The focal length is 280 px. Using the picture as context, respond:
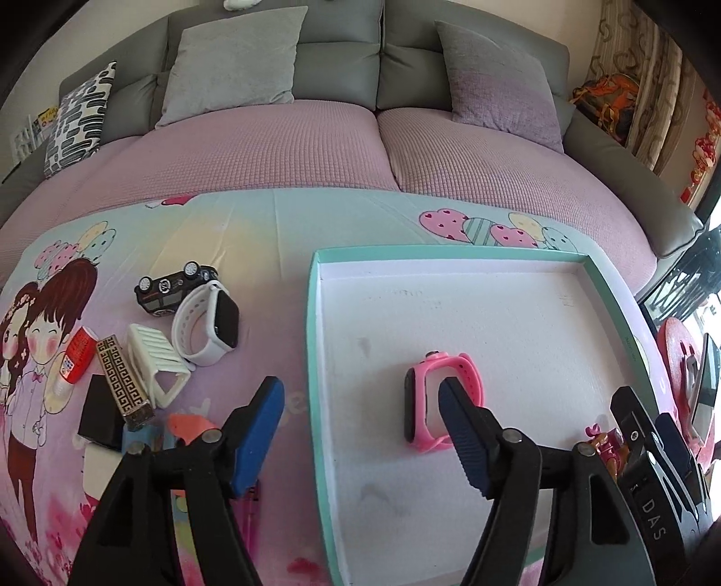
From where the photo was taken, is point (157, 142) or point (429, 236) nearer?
point (429, 236)

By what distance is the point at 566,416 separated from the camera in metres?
0.158

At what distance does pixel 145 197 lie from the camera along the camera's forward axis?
1.008 feet

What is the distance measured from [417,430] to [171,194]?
1.384ft

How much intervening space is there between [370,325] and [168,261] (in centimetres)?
20.2

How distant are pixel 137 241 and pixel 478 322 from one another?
357 millimetres

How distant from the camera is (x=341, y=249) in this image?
19.6 cm

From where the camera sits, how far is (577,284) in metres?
0.238

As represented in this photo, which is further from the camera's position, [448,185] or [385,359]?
[448,185]

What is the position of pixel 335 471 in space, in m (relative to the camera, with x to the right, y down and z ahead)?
(-0.014, 0.093, 0.141)

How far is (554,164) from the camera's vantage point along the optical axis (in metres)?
0.493

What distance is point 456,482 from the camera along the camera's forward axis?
13.8cm

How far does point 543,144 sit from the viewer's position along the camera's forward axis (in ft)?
1.912

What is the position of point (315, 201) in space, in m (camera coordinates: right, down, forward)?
(-0.048, -0.119, 0.284)

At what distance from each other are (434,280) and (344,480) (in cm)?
16.6

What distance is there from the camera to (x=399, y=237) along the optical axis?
0.255 meters
